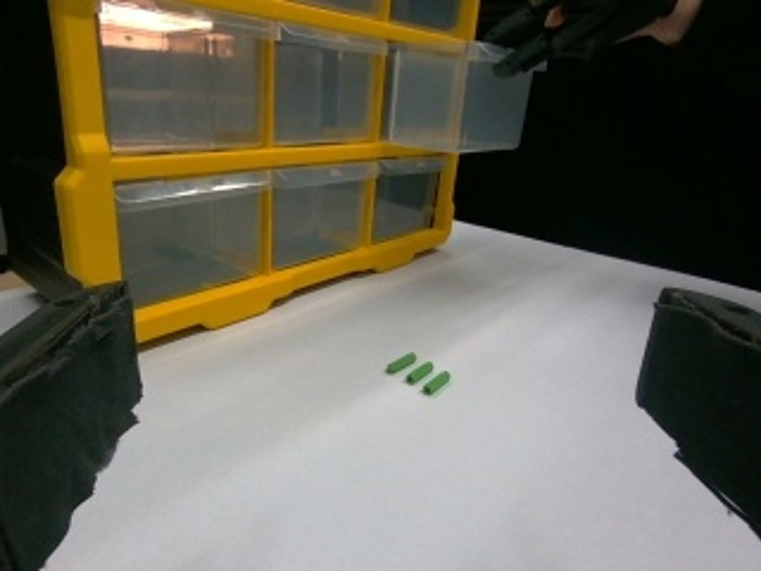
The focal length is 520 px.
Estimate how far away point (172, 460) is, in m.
0.239
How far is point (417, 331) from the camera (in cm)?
38.3
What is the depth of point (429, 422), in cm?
28.0
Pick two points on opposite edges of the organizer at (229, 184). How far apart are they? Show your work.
Physical size ≈ 40.3 cm
Edge pixels: (5, 171), (455, 171)
Apparent size = 455 − 5 = 450 px
